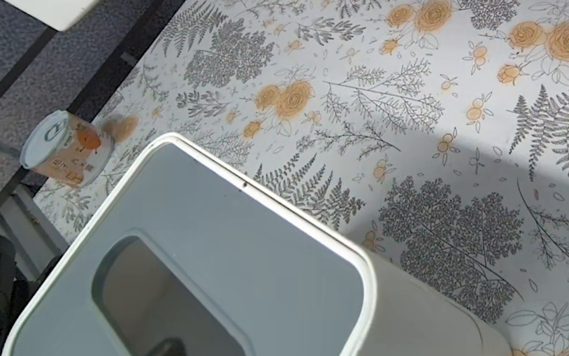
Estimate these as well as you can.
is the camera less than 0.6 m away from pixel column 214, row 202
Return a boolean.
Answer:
True
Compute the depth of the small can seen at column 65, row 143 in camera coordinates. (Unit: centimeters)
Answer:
That's 64.9 cm.
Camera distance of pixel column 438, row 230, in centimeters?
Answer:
That's 34.7 cm.
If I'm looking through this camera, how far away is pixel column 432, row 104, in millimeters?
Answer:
I'd estimate 392 mm.
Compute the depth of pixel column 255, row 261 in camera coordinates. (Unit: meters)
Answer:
Looks like 0.206 m.
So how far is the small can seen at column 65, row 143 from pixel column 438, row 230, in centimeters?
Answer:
They're about 47.7 cm apart.
